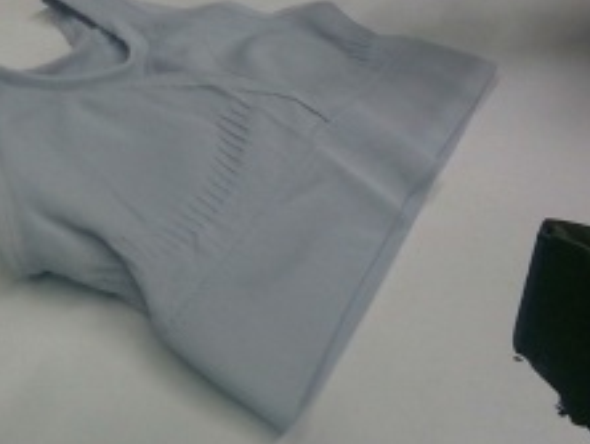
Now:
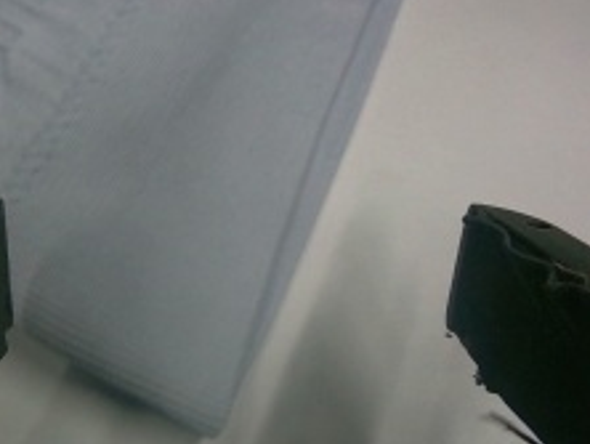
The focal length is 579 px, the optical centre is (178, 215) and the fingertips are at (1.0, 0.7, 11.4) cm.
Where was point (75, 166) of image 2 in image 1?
[225, 290]
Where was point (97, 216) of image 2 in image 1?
[233, 315]
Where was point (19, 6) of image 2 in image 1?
[203, 216]
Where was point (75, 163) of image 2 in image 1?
[226, 289]
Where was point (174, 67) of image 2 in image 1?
[277, 252]
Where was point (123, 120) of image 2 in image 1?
[250, 273]
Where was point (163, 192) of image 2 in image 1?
[267, 310]
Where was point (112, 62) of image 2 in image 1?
[247, 246]
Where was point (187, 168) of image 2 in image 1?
[280, 301]
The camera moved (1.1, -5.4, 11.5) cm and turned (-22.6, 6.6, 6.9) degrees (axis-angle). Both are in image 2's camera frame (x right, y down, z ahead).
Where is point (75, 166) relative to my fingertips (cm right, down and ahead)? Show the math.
In image 1: (225, 290)
Lens distortion: small
Corrected for the turn = (225, 290) rotated by (22.6, -6.6, -6.9) degrees = (153, 56)
Shift in y = 56 - 166 = -110 px
Pixels from centre = 56 - 215 = -159 px
Depth = (focal length * move down - pixels from centre * move ahead) / shift = (579 * (-5.4) - (-159) * 11.5) / (-110) = (-3126.6 - (-1828.5)) / (-110) = -1298.1 / (-110) = 11.8 cm
Right of the camera = (x - centre x) * depth / focal length = (75 - 178) * 11.8 / 579 = -2.1 cm
Down from the camera = (y - centre y) * depth / focal length = (166 - 215) * 11.8 / 579 = -1.0 cm
Offset = (right, down, depth) - fingertips = (-2.1, -1.0, 11.8) - (1.0, 0.7, 11.4) = (-3.1, -1.7, 0.4) cm
Between the fingers? maybe
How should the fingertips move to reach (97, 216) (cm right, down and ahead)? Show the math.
In image 1: (233, 315)
Lens distortion: small
Corrected for the turn = (233, 315) rotated by (22.6, -6.6, -6.9) degrees = (163, 80)
Shift in y = 80 - 216 = -136 px
Pixels from centre = 80 - 215 = -135 px
Depth = (focal length * move down - pixels from centre * move ahead) / shift = (579 * (-5.4) - (-135) * 11.5) / (-136) = (-3126.6 - (-1552.5)) / (-136) = -1574.1 / (-136) = 11.6 cm
Right of the camera = (x - centre x) * depth / focal length = (97 - 178) * 11.6 / 579 = -1.6 cm
Down from the camera = (y - centre y) * depth / focal length = (216 - 215) * 11.6 / 579 = 0.0 cm
Offset = (right, down, depth) - fingertips = (-1.6, 0.0, 11.6) - (1.0, 0.7, 11.4) = (-2.6, -0.7, 0.2) cm
Between the fingers? maybe
